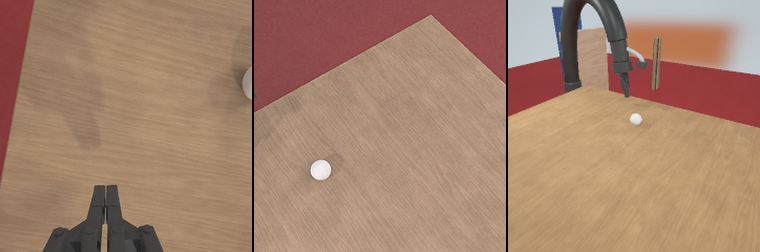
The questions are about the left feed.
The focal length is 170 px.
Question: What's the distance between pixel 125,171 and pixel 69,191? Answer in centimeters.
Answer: 5.5 centimeters

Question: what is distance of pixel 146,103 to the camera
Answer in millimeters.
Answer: 163 millimeters

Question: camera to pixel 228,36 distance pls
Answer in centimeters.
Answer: 16.8 centimeters

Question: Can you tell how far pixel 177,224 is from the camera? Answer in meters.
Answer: 0.176 meters

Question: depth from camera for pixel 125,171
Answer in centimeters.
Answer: 16.5 centimeters

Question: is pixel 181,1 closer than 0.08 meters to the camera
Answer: no

